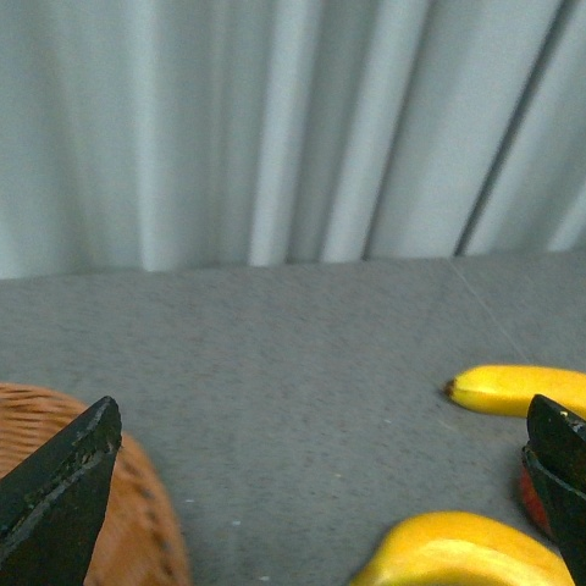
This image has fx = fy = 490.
If you pull the banana seen at x=458, y=548 toward the centre of the photo, on which side of it are you, left or right?
Answer:
left
If this image were projected onto a see-through screen, is the banana seen at x=458, y=548 on the left or right for viewers on the projector's side?
Answer:
right
